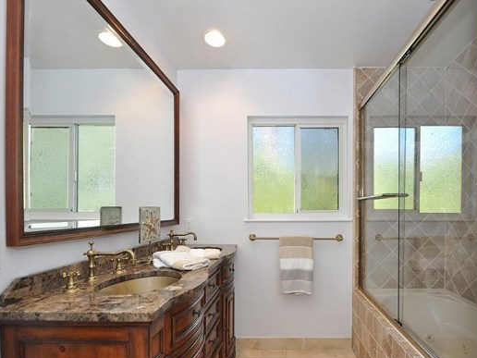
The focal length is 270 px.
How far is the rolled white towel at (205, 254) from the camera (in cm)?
176.0
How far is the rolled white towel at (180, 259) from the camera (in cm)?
147.8
